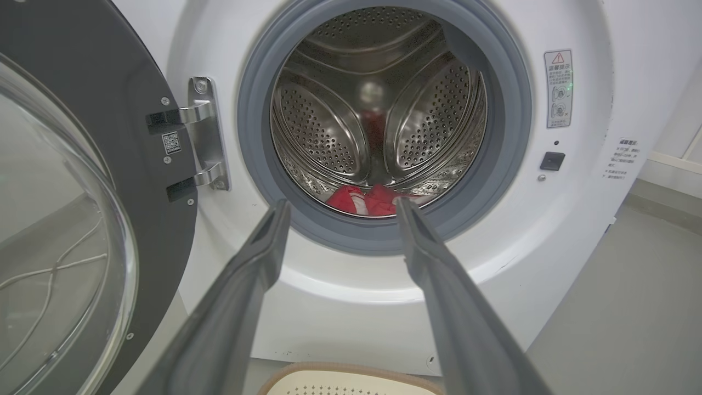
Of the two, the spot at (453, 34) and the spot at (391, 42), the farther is the spot at (391, 42).
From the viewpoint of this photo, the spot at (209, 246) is 39.5 cm away.
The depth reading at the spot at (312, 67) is 62.9 cm.
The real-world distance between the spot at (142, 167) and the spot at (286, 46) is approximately 18.3 cm.
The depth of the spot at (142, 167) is 25.1 cm.
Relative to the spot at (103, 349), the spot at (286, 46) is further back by 8.4 cm.
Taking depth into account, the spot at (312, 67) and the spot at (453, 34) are 40.0 cm apart.
